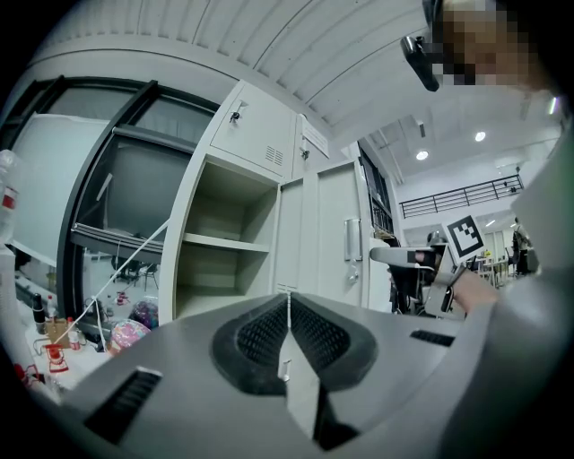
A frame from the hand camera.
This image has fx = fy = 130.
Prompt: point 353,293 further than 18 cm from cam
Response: yes

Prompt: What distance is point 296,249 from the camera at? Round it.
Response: about 36 cm

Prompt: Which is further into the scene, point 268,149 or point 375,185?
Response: point 375,185

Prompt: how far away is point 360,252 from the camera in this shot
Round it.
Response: about 25 cm

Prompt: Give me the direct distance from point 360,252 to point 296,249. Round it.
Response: about 16 cm

